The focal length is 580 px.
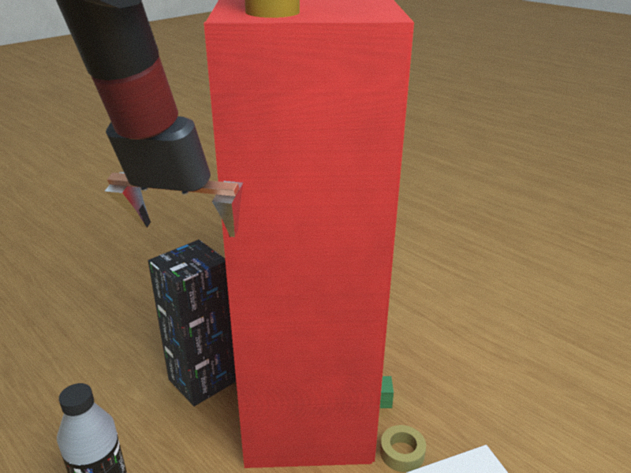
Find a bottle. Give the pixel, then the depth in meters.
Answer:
(87, 434), 0.561 meters

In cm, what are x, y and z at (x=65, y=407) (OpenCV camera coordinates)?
(-23.6, 16.2, 54.7)

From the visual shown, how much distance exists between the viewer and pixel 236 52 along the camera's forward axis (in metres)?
0.435

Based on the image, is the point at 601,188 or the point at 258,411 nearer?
the point at 258,411

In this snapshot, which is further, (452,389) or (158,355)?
(158,355)

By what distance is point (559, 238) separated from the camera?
1132 millimetres

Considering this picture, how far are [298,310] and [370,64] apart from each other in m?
0.245

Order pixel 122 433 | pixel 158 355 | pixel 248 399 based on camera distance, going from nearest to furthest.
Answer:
1. pixel 248 399
2. pixel 122 433
3. pixel 158 355

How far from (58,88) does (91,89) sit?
110 mm

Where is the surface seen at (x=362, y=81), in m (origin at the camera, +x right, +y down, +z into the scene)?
(0.036, -0.120, 0.450)

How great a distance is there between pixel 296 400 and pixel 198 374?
17.3cm

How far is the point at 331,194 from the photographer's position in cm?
50.0

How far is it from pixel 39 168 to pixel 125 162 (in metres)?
1.123

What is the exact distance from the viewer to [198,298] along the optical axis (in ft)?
2.269

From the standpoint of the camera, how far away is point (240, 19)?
1.439ft

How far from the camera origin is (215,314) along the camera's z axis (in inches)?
28.44

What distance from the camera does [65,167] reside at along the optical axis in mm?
1401

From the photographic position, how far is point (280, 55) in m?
0.437
